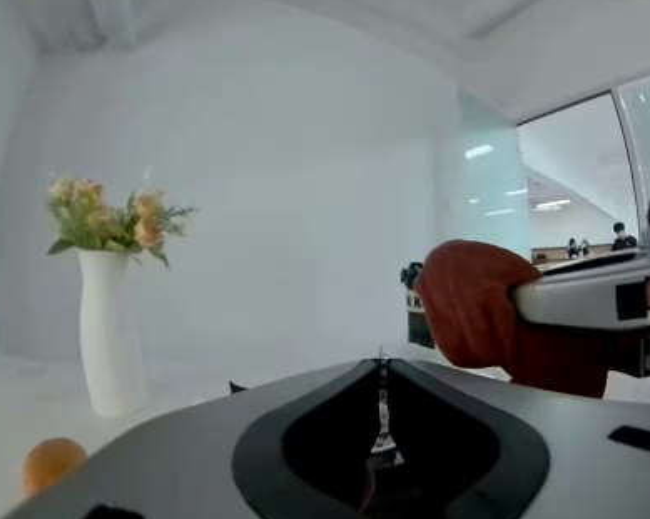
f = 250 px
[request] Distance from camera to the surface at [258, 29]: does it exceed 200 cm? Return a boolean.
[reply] false
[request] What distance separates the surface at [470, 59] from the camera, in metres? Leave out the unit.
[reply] 1.591
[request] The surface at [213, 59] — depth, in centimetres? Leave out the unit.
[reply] 93.7
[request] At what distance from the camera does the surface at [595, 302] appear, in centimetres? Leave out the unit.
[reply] 7.9
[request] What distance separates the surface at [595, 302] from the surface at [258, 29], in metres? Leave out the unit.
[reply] 1.565
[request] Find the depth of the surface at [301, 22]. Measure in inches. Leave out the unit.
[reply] 41.8
